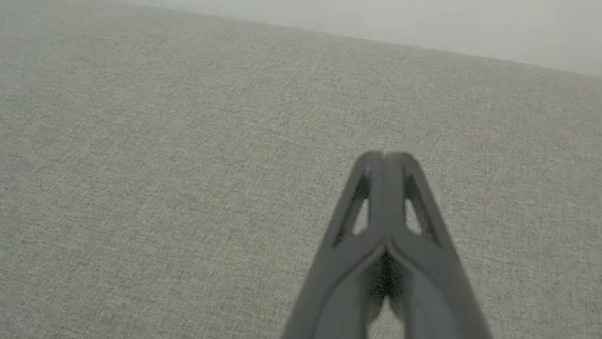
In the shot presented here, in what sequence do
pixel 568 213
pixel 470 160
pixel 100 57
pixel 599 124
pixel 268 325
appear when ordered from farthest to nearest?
1. pixel 100 57
2. pixel 599 124
3. pixel 470 160
4. pixel 568 213
5. pixel 268 325

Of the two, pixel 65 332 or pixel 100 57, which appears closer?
pixel 65 332

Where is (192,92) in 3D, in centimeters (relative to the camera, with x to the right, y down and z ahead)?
(-8.0, -5.8, 40.0)

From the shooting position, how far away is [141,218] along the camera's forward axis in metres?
0.308

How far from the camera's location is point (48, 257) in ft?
0.967

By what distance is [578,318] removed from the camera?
251 mm

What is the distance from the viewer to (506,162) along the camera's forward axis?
333mm

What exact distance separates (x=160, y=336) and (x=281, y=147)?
0.134 metres

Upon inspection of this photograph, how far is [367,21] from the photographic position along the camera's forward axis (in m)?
0.639

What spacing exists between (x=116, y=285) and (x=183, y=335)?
0.045 m

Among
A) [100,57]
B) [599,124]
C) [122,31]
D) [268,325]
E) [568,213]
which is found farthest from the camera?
[122,31]

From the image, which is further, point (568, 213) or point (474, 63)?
point (474, 63)

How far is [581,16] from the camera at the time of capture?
537mm

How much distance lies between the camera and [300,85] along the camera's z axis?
0.410m

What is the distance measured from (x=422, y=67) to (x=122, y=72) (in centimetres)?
24.3

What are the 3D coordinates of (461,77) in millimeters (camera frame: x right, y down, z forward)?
(136, -78, 427)

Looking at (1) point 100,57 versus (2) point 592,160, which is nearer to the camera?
(2) point 592,160

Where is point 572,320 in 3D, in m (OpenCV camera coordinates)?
(0.133, 0.076, 0.250)

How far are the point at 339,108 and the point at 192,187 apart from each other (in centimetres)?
12.2

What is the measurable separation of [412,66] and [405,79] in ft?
0.090

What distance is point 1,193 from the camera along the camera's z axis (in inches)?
12.90

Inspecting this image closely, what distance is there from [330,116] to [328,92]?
0.115 feet

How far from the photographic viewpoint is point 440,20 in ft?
1.976
